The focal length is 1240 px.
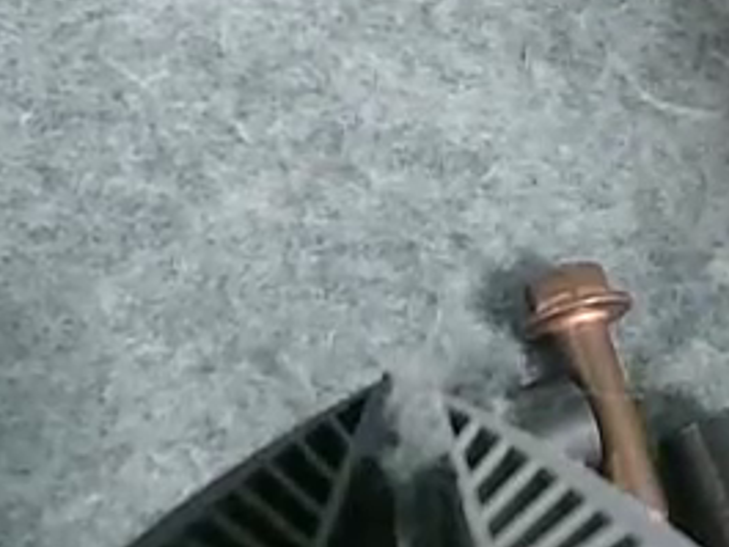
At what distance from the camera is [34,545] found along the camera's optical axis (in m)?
0.19

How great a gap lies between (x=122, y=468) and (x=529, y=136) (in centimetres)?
10.2

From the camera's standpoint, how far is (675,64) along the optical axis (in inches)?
10.34

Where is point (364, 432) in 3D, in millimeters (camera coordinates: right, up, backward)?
(0, -16, -128)

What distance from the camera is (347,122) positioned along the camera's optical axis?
9.38 inches

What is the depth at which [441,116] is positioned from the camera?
24.3 cm

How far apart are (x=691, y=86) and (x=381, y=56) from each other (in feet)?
0.22

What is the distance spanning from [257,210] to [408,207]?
28 mm

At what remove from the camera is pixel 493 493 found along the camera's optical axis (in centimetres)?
11.4

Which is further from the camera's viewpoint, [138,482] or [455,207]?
[455,207]

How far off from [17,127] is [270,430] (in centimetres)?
7.1

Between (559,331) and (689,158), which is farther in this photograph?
(689,158)

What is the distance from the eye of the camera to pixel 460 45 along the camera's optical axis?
25.3 centimetres

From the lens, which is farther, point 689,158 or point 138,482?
point 689,158

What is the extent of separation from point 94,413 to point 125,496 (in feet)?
0.05

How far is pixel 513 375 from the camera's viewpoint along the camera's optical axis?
0.721 feet

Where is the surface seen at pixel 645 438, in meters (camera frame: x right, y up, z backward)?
(0.048, -0.028, -0.209)

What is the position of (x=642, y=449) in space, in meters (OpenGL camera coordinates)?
(0.047, -0.030, -0.207)

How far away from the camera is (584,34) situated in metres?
0.26

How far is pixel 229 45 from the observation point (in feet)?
0.79

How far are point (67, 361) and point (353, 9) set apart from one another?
0.09 meters
